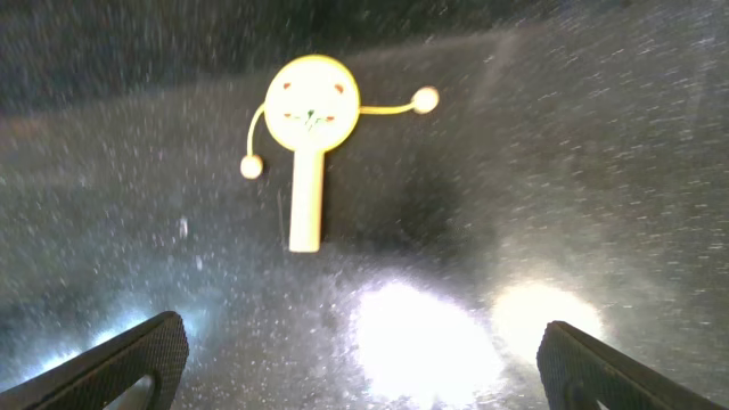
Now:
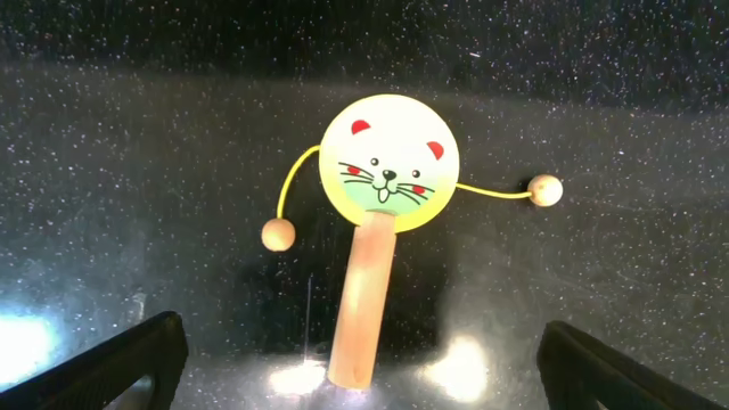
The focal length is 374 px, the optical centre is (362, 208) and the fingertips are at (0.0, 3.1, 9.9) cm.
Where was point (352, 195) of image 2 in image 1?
[289, 131]
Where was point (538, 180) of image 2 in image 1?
[417, 92]
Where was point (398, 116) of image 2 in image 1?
[310, 71]
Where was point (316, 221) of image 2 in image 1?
[278, 154]
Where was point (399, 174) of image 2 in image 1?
[316, 111]
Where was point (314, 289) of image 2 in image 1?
[283, 198]
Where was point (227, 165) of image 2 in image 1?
[218, 130]
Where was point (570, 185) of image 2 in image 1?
[451, 92]
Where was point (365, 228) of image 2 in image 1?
[298, 151]
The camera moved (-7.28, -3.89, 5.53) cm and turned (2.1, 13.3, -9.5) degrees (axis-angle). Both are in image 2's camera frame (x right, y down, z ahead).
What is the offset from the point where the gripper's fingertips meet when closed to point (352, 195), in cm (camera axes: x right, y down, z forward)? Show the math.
Match in image 1: (289, 131)
Lens distortion: small
Without the rotation = (289, 131) rotated by (-2.1, -13.3, 9.5) degrees = (208, 121)
Disparity in x = 208 - 352 = -144 px
Pixels from centre = 208 - 362 = -154 px
Depth = (focal length * move right - pixels from centre * move ahead) / disparity = (374 * (-7.28) - (-154) * 5.53) / (-144) = (-2722.72 - (-851.62)) / (-144) = -1871.1 / (-144) = 13.0 cm
Right of the camera = (x - centre x) * depth / focal length = (352 - 362) * 13.0 / 374 = -0.3 cm
Down from the camera = (y - centre y) * depth / focal length = (195 - 208) * 13.0 / 374 = -0.5 cm
Offset = (right, down, depth) - fingertips = (-0.3, -0.5, 13.0) - (0.0, 3.1, 9.9) = (-0.3, -3.6, 3.1) cm
Between the fingers? no
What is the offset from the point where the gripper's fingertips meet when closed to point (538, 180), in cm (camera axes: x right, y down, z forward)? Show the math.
Match in image 1: (417, 92)
Lens distortion: small
Without the rotation = (417, 92) rotated by (-2.1, -13.3, 9.5) degrees = (347, 111)
Disparity in x = 347 - 538 = -191 px
Pixels from centre = 347 - 362 = -15 px
Depth = (focal length * move right - pixels from centre * move ahead) / disparity = (374 * (-7.28) - (-15) * 5.53) / (-191) = (-2722.72 - (-82.95)) / (-191) = -2639.77 / (-191) = 13.8 cm
Right of the camera = (x - centre x) * depth / focal length = (538 - 362) * 13.8 / 374 = 6.5 cm
Down from the camera = (y - centre y) * depth / focal length = (180 - 208) * 13.8 / 374 = -1.0 cm
Offset = (right, down, depth) - fingertips = (6.5, -1.0, 13.8) - (0.0, 3.1, 9.9) = (6.5, -4.1, 3.9) cm
Between the fingers? no
